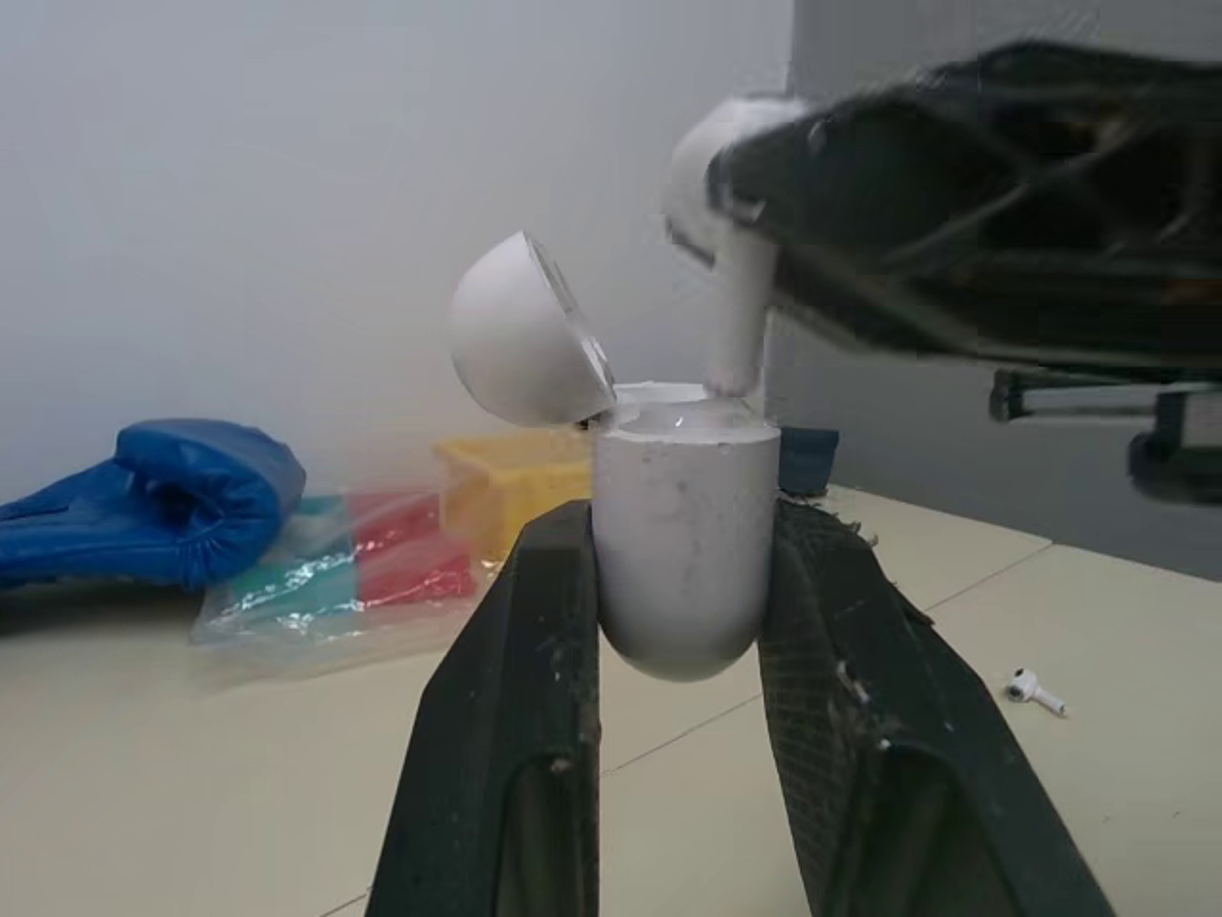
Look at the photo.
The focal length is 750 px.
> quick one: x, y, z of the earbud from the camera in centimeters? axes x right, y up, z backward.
(21.0, -11.8, -38.2)
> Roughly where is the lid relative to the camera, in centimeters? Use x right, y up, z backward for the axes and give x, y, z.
(-0.8, 0.9, -7.7)
